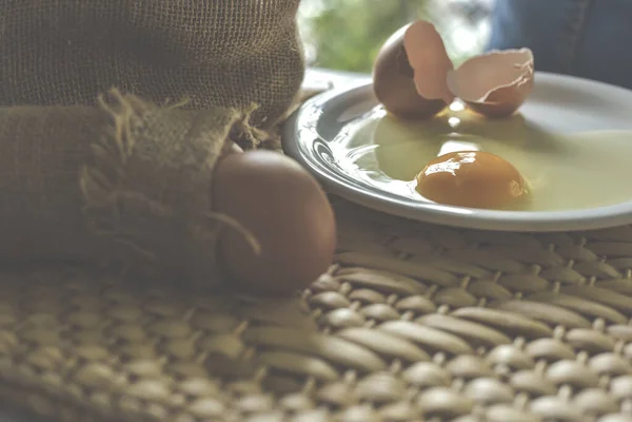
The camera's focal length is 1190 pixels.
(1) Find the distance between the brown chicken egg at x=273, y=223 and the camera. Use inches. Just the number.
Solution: 14.4
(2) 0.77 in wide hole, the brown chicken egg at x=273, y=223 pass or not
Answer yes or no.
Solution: No.
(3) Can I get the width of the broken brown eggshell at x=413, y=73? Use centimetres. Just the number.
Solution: 3.1
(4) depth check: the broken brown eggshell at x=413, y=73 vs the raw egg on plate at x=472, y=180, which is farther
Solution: broken brown eggshell
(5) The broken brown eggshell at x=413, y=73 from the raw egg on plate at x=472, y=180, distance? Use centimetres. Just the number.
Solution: 8.3
